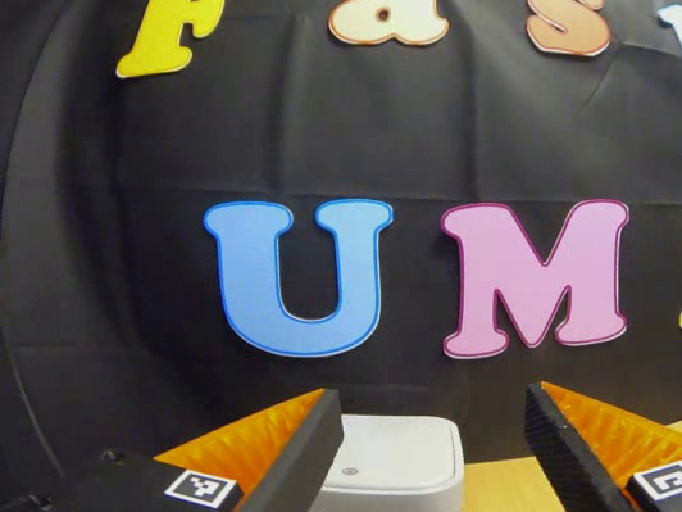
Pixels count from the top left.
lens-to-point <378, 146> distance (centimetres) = 69.0
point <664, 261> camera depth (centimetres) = 62.3
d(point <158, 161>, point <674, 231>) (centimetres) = 103.7
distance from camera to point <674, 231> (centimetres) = 61.5
